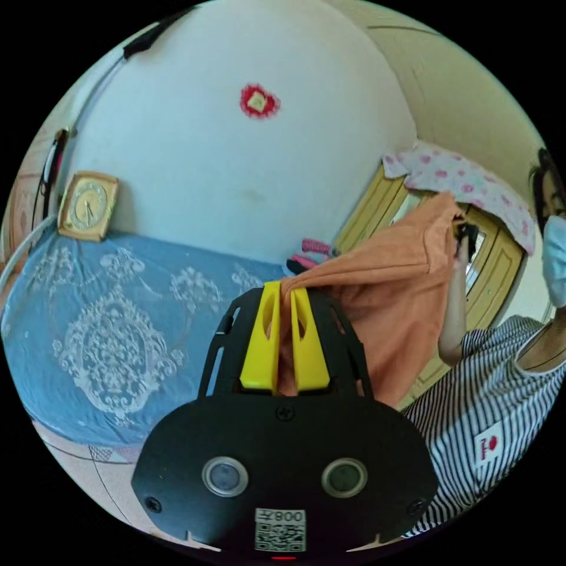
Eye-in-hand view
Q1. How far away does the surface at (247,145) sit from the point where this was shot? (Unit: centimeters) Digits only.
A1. 103.9

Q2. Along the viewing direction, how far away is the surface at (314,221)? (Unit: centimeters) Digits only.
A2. 201.5

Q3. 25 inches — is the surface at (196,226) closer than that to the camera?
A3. Nope.

